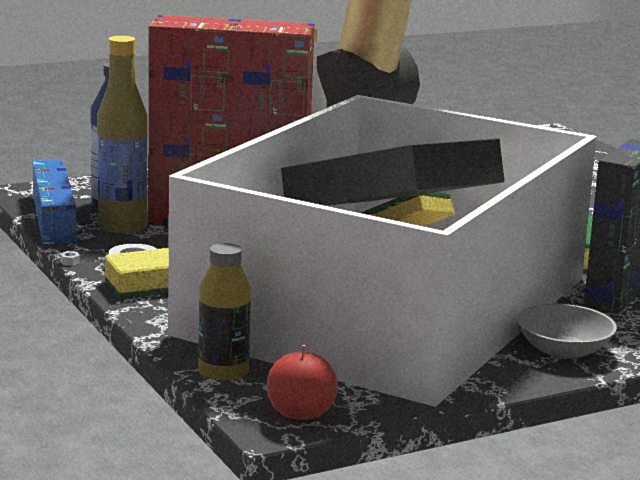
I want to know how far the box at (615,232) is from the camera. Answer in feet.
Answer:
About 5.4 feet.
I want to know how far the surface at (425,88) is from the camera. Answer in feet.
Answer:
About 19.9 feet.
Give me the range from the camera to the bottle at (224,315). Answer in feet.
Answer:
About 4.8 feet.
